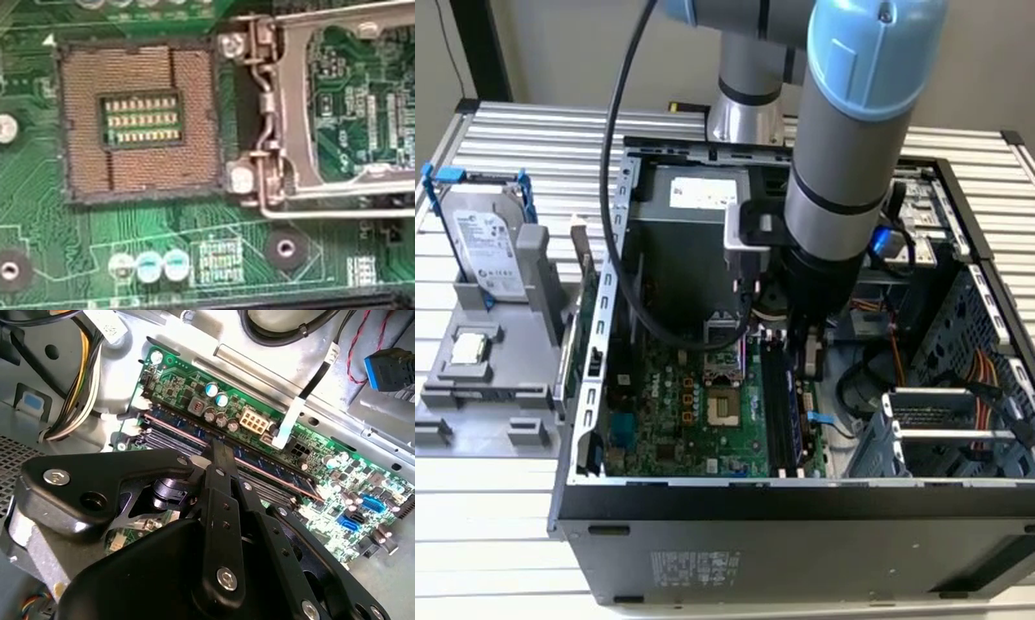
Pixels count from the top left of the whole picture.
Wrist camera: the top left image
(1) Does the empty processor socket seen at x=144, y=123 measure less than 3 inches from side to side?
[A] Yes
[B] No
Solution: A
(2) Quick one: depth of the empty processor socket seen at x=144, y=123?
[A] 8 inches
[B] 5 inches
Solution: A
